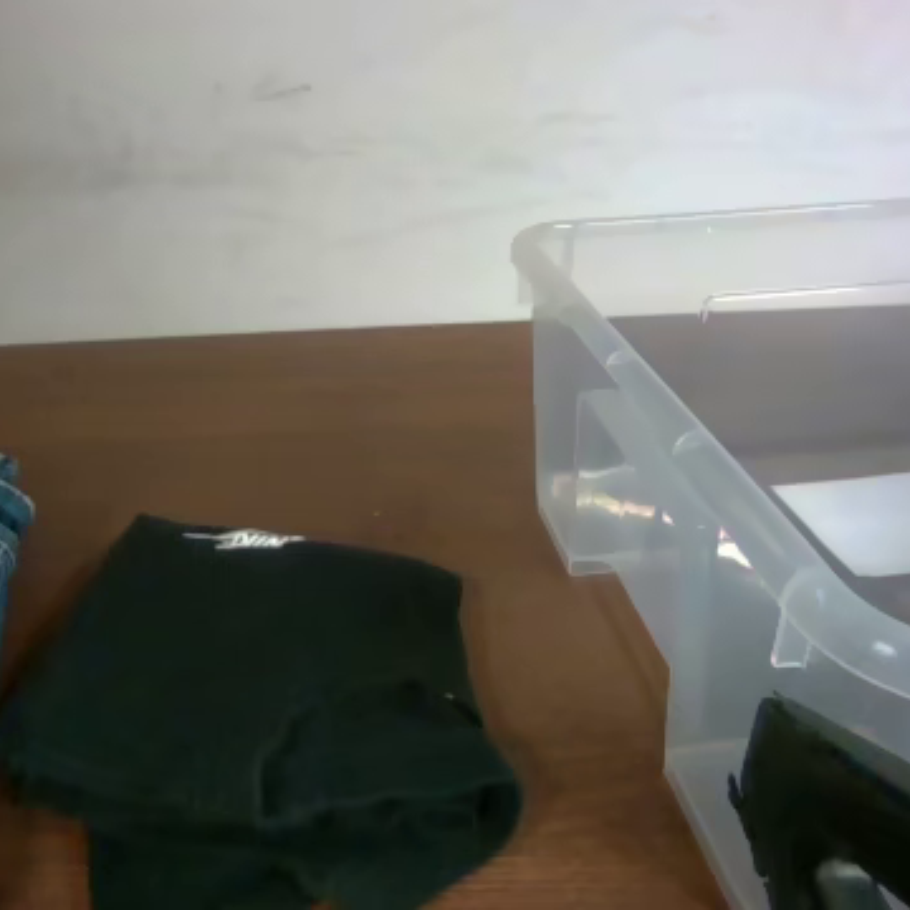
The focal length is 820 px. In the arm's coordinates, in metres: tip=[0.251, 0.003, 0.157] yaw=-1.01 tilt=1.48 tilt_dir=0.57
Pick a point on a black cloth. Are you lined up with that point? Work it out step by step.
Black cloth: at (264, 709)
Where the gripper would land if lowered vertically: below the picture
Error right in the picture ≈ -0.036 m
Error up in the picture ≈ 0.127 m
Picture right, in the arm's axes = (cos(yaw), sin(yaw)) = (cos(-1.01), sin(-1.01)) = (0.532, -0.847)
Picture up, in the arm's axes = (-sin(yaw), cos(yaw)) = (0.847, 0.532)
Move = error right × picture right + error up × picture up = -0.036 × (0.532, -0.847) + 0.127 × (0.847, 0.532) = (0.088, 0.098) m
Target = tip + move = (0.251, 0.003) + (0.088, 0.098) = (0.339, 0.101) m
Distance to move = √(0.088² + 0.098²) = 0.132 m
Lined up (within 0.02 m)? 0.132 ≥ 0.02, so no
